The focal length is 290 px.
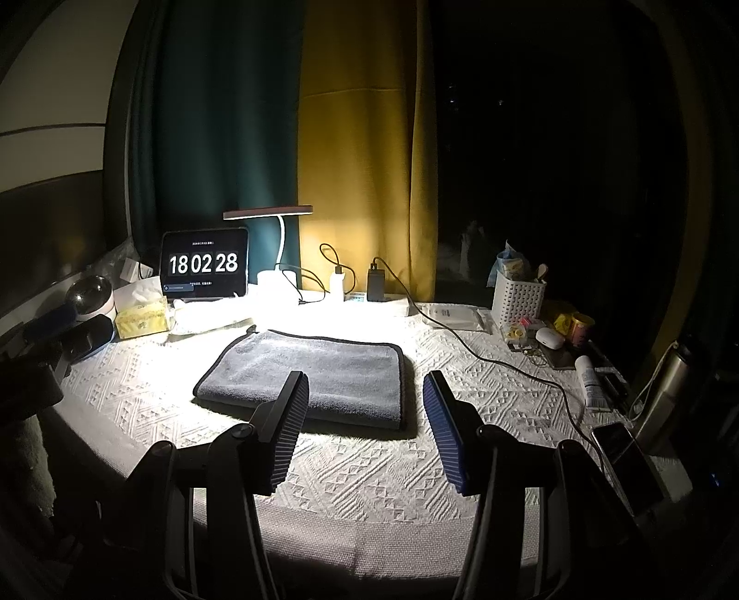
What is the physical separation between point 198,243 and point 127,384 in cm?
41.0

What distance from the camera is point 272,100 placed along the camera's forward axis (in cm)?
51.4

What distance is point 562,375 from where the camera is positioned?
412 mm

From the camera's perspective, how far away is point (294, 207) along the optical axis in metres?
0.437

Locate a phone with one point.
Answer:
(623, 466)

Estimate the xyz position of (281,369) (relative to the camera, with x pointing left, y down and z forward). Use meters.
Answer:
(0.130, 0.104, 0.418)

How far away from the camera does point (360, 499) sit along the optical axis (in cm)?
23.8

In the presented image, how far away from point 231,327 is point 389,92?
579mm

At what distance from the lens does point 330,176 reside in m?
0.576

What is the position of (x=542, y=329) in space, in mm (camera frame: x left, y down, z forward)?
(-361, 56, 503)

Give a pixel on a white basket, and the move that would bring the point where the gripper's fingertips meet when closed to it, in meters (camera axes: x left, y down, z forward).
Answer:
(517, 295), offset (-0.318, -0.051, 0.413)

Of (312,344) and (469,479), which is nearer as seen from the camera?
(469,479)

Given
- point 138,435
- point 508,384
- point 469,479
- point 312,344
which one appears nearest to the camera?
point 469,479

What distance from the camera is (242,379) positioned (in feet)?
1.251

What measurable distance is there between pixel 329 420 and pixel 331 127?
21.72 inches

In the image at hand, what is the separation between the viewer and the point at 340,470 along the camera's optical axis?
0.892ft

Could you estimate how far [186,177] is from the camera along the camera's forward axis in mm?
598

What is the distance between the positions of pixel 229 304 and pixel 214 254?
0.184m

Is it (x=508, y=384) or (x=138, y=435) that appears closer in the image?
(x=138, y=435)
